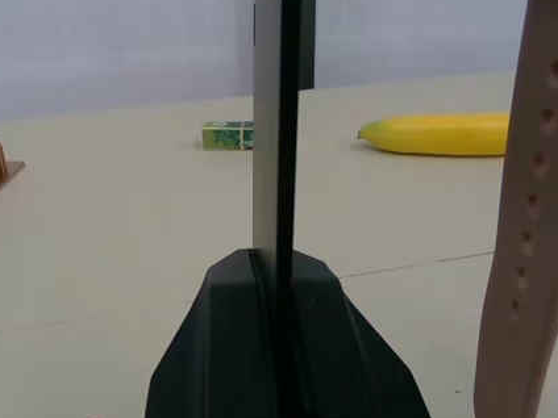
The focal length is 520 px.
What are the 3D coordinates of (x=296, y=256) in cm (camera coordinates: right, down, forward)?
(0.3, 0.8, 8.7)

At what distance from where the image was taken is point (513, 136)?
0.083 m

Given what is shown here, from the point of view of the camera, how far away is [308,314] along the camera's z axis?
0.073m

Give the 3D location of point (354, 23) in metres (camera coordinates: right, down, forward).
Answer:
(0.112, -0.279, 0.792)

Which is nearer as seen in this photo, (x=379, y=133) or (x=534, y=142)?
(x=534, y=142)

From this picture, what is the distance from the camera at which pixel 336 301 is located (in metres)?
0.077

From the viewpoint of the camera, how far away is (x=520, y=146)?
3.22 inches

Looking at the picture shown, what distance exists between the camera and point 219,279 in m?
0.078

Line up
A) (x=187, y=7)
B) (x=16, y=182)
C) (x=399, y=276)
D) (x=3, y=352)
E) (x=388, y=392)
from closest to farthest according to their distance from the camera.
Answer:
(x=388, y=392) → (x=3, y=352) → (x=399, y=276) → (x=16, y=182) → (x=187, y=7)

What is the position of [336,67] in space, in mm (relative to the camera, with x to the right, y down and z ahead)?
(86, -217, 812)

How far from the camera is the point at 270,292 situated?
74 mm

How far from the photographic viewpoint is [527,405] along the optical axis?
0.092 meters

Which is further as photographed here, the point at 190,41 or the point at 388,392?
the point at 190,41

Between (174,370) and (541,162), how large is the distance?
0.197 ft

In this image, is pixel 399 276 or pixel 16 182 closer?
pixel 399 276

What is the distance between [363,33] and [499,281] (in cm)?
76.9

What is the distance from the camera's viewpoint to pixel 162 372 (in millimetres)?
66

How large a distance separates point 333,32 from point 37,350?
2.229 feet

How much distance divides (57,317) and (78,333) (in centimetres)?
1.9

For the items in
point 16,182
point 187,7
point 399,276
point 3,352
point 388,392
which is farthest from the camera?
point 187,7

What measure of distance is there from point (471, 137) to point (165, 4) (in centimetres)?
48.3

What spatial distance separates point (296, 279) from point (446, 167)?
1.211ft

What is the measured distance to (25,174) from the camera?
42.1cm
